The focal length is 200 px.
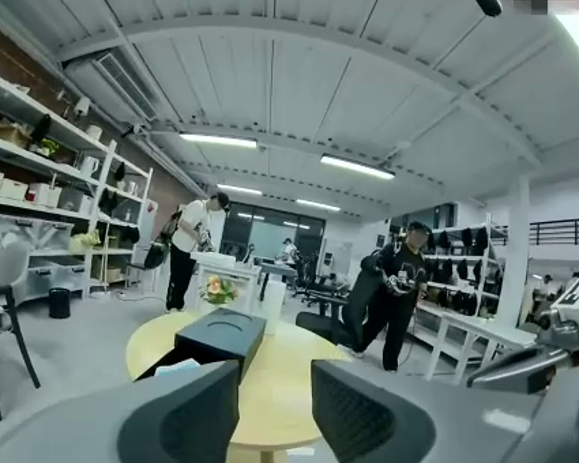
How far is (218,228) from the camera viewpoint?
4785 millimetres

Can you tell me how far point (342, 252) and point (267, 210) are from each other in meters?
2.028

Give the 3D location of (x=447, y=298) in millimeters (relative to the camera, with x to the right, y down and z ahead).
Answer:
(2415, 933, 2618)

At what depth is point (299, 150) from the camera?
3350 millimetres

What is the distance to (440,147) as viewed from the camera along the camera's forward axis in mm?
2595

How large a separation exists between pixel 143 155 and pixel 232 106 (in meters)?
1.912

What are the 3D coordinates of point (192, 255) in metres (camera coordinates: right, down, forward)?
(-0.913, 0.210, 1.803)

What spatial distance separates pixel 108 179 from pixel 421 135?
13.754ft

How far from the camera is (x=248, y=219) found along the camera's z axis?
4.883 meters

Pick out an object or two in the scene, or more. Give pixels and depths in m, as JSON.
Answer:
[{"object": "box", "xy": [222, 331], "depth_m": 0.400}]

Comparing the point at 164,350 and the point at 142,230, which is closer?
the point at 164,350

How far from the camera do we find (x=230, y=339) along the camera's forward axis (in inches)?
14.57

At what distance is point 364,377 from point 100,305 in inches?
112.57

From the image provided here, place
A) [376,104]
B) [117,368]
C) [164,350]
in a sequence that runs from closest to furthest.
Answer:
[164,350] < [117,368] < [376,104]

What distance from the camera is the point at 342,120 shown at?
2.692 metres

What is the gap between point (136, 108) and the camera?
7.290ft

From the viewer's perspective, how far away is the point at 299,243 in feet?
15.875

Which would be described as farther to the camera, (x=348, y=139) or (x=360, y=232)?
(x=360, y=232)
